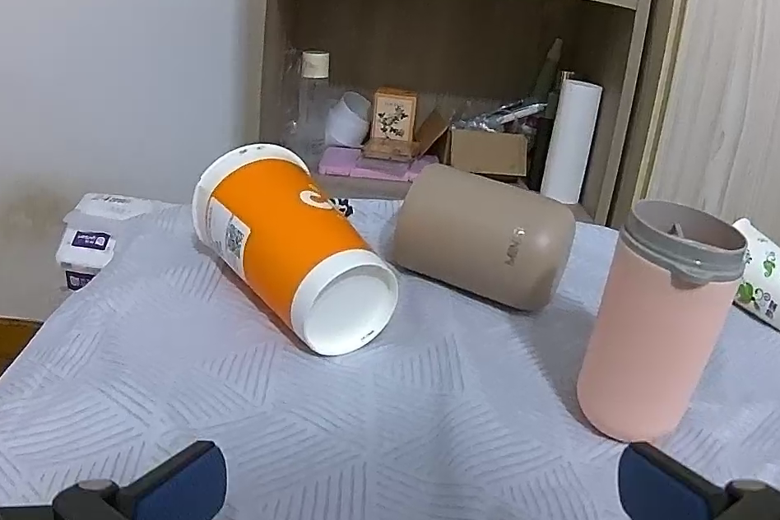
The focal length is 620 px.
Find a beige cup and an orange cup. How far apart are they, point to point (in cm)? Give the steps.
Beige cup: pixel (483, 247), depth ≈ 37.2 cm
Orange cup: pixel (290, 257), depth ≈ 31.8 cm
Gap in the image plane ≈ 10.7 cm
Depth gap = 37.2 − 31.8 = 5.4 cm
Distance = √(gap in the image plane² + depth gap²) = √(10.7² + 5.4²) = 12.0 cm
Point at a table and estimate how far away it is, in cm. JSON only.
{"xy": [376, 455], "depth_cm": 26.9}
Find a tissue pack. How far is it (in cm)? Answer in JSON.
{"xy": [88, 245], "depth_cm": 87.3}
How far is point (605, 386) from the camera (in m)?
0.286
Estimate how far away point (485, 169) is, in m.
0.875
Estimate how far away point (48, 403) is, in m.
0.261
